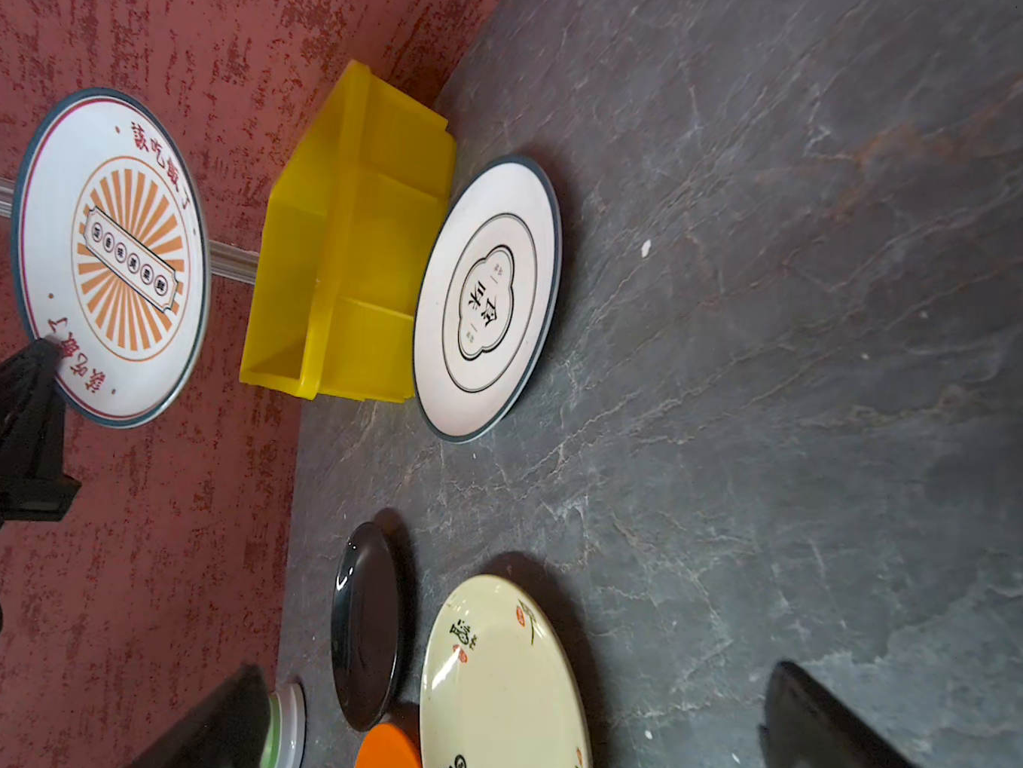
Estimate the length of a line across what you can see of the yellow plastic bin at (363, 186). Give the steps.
True span ≈ 23.3 cm
Edges: (323, 393), (380, 80)
Apparent span = √((380 - 323)² + (393 - 80)²) = 318 px
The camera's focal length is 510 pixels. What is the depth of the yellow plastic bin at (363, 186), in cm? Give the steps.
Depth = focal length × true span / apparent span = 510 × 23.3 / 318 = 37.4 cm
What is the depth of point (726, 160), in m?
0.217
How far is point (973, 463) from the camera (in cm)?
13.9
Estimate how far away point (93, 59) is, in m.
0.495
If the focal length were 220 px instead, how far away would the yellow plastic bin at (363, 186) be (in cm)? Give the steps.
Depth = focal length × true span / apparent span = 220 × 23.3 / 318 = 16.1 cm
